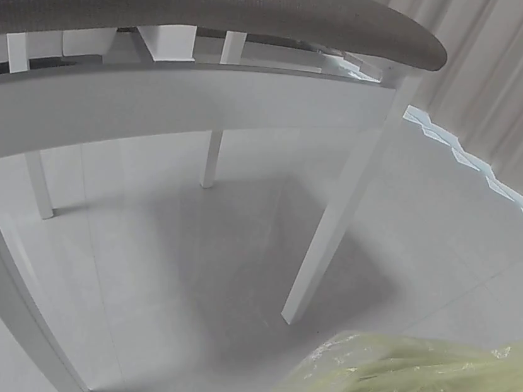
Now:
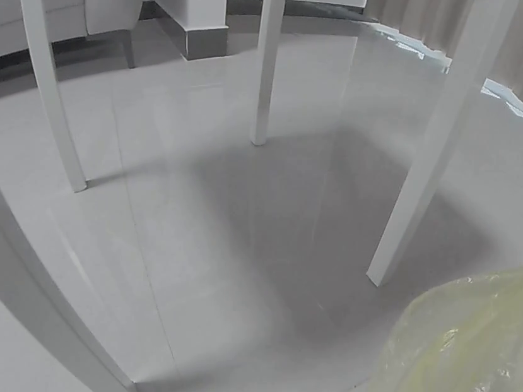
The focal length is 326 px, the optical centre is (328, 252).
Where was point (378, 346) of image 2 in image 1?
[284, 372]
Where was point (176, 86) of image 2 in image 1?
hidden
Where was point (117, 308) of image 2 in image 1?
[78, 328]
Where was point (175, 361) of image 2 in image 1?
[123, 374]
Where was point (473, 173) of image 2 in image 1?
[396, 223]
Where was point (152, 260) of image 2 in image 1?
[108, 289]
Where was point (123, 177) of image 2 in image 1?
[86, 208]
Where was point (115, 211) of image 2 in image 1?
[78, 241]
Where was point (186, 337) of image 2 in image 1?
[132, 355]
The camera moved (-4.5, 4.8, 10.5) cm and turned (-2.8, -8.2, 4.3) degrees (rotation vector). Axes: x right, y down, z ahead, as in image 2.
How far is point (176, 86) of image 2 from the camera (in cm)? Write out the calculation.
Match in image 1: hidden, so can't triangulate
Estimated depth ~ 73.9 cm
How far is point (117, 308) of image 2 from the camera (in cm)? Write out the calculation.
Match in image 1: (78, 328)
Lens distortion: too large to triangulate
Estimated depth ~ 33.7 cm
